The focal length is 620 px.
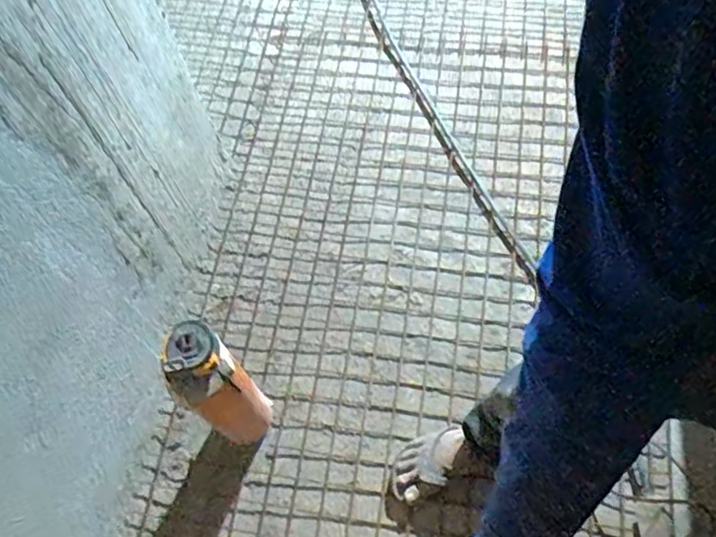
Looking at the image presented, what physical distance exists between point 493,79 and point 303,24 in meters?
0.551

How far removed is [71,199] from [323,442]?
66.1 cm

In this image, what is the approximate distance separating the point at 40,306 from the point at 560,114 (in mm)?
1231

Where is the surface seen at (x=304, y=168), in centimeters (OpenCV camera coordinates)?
(-13.2, -24.9, 154.8)

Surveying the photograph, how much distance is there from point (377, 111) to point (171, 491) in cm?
102.2

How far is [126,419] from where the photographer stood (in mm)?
1202

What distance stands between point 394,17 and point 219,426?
3.889 feet

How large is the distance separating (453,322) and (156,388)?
2.088ft

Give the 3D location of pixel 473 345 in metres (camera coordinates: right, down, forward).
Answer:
(0.246, 0.165, 1.326)

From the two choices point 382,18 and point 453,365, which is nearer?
point 453,365

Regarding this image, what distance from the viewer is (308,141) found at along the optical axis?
5.187 feet

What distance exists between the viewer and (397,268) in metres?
1.420

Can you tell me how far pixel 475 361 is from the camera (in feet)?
4.317

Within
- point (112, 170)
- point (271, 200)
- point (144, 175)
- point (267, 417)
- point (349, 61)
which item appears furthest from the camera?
point (349, 61)

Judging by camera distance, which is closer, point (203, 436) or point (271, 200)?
point (203, 436)

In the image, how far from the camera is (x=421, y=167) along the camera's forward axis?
1.539 m

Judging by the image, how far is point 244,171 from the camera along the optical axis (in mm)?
1550

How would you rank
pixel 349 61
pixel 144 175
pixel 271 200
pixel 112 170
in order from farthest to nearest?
1. pixel 349 61
2. pixel 271 200
3. pixel 144 175
4. pixel 112 170

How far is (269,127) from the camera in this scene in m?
1.605

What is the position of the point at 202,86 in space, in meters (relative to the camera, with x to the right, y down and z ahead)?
(-0.399, -0.465, 1.589)

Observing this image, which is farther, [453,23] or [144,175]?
[453,23]

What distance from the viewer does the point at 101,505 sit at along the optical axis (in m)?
1.149

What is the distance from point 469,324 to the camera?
1.341 meters
